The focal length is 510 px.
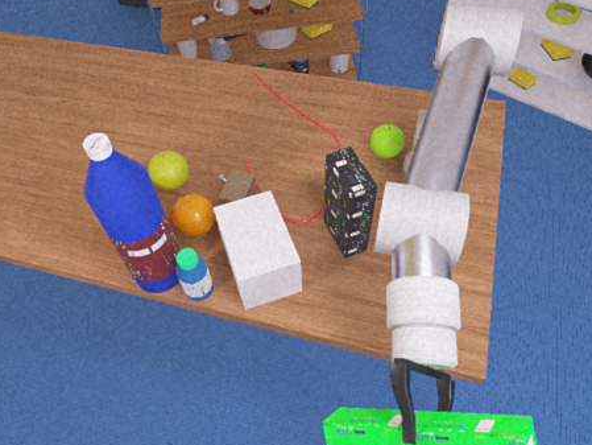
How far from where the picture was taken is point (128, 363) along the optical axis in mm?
1534

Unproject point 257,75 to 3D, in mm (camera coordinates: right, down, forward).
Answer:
(-86, -323, 1126)

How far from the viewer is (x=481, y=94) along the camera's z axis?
605mm

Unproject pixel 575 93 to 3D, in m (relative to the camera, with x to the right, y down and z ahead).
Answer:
(1.128, -0.522, 2.135)

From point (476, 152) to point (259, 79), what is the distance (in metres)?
0.480

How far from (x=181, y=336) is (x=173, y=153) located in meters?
0.832

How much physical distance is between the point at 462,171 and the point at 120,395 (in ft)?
4.214

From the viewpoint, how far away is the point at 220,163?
38.96 inches

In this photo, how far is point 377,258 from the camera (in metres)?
0.858

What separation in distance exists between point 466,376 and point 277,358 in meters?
0.859

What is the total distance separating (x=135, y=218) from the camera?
2.184 ft

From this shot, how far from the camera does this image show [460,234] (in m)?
0.521

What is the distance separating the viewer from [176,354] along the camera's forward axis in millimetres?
1548

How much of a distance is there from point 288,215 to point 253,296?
188mm

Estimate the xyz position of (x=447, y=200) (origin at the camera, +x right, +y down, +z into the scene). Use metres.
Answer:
(0.155, -0.023, 0.534)

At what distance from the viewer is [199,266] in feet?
2.503

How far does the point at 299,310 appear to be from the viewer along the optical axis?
31.73 inches
